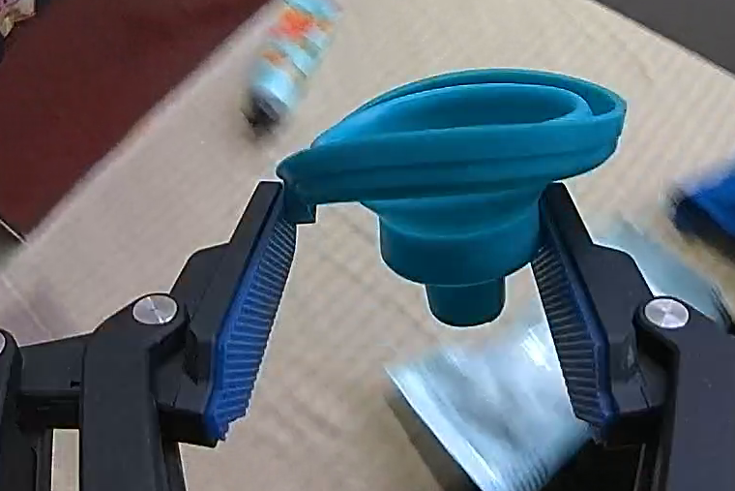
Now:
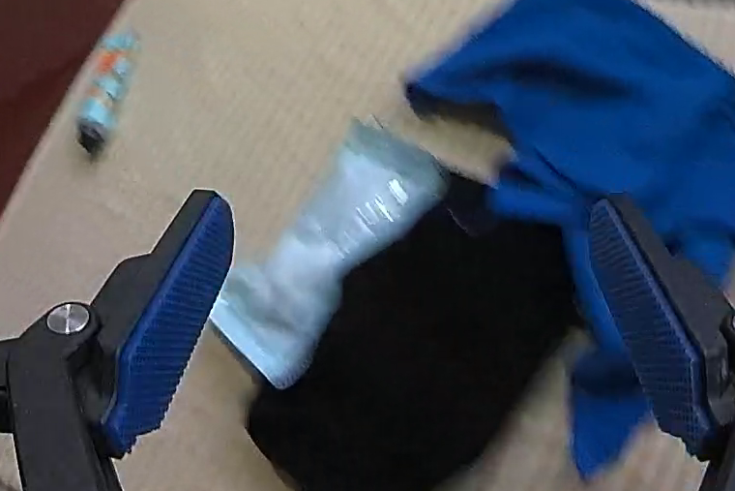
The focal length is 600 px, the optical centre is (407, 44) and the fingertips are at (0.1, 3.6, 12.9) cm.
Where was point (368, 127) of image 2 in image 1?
[631, 228]
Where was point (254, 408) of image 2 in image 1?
out of view
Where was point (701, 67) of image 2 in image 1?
out of view
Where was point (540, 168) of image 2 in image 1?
out of view
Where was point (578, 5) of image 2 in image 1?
out of view
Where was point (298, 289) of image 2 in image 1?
[540, 404]
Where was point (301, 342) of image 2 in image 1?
[530, 464]
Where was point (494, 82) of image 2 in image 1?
out of view
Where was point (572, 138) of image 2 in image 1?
out of view
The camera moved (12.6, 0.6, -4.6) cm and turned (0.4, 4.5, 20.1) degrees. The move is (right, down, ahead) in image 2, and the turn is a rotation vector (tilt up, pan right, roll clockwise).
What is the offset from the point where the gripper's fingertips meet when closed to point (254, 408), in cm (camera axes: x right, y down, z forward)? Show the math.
Same point in image 1: out of view, so can't triangulate
Depth ≈ 21.1 cm
Right of the camera ≈ -6.4 cm
Down from the camera ≈ 15.2 cm
Offset = (right, down, depth) − fingertips = (-6.4, 15.2, 21.1) − (0.1, 3.6, 12.9) = (-6.5, 11.6, 8.2) cm
Would the fingertips close on that exact spot? no
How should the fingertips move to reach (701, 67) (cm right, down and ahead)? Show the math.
Same point in image 1: out of view, so can't triangulate
Depth ≈ 26.5 cm
Right of the camera ≈ 14.2 cm
Down from the camera ≈ 1.1 cm
Offset = (right, down, depth) − fingertips = (14.2, 1.1, 26.5) − (0.1, 3.6, 12.9) = (14.1, -2.5, 13.6) cm
Would the fingertips close on that exact spot? no
